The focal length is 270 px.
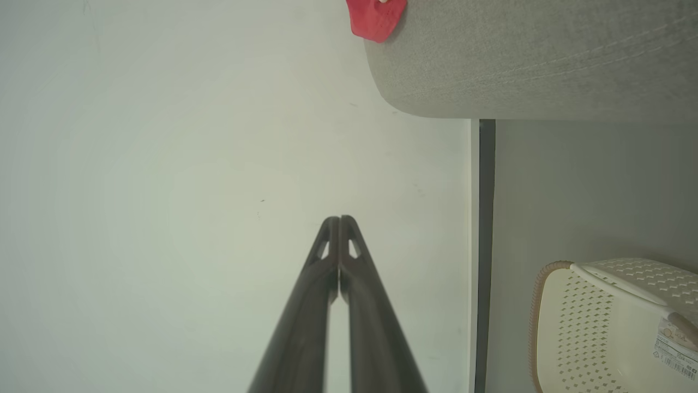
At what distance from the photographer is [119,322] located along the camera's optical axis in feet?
2.09

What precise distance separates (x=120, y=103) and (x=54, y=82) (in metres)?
0.12

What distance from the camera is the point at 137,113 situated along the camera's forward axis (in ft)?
1.69

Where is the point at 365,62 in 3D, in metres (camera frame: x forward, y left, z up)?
(0.556, -0.031, 0.324)

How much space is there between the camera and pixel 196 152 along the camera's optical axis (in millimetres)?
556

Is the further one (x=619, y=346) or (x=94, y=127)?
(x=94, y=127)

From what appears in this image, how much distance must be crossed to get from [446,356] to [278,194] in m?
0.72

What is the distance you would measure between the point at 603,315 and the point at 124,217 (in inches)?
36.92

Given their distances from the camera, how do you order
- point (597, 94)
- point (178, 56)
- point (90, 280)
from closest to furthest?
1. point (597, 94)
2. point (178, 56)
3. point (90, 280)

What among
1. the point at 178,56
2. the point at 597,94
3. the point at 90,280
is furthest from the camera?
the point at 90,280

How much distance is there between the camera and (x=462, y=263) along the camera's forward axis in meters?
0.75

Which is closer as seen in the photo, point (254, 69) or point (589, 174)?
point (589, 174)

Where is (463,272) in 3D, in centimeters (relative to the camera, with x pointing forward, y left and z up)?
(75.9, -32.2, -15.7)

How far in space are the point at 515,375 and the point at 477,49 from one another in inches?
30.05

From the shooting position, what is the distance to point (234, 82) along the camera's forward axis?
52.9 centimetres

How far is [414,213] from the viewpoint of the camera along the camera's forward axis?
679 millimetres

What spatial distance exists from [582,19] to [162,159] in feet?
2.17

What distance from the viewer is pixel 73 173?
52.9 cm

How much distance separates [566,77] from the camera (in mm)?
140

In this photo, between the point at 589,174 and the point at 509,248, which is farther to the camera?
the point at 509,248

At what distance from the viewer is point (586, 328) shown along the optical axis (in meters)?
0.44

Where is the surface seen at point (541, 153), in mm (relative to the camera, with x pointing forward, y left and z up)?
(501, -365, 123)

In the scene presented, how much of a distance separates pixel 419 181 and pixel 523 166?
0.22 meters
